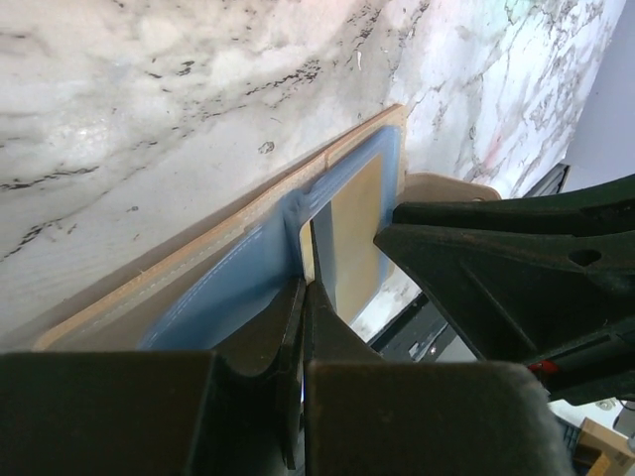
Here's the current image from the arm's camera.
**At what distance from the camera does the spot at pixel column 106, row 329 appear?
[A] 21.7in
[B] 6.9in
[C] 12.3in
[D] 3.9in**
[D] 3.9in

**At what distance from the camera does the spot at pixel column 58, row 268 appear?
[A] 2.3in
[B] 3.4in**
[B] 3.4in

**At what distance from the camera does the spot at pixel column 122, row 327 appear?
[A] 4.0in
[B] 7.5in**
[A] 4.0in

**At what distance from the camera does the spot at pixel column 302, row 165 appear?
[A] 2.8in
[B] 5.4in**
[B] 5.4in

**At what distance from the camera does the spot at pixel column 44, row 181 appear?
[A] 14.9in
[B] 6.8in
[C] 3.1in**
[C] 3.1in

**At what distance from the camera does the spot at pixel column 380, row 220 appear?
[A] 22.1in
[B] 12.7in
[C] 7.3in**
[C] 7.3in

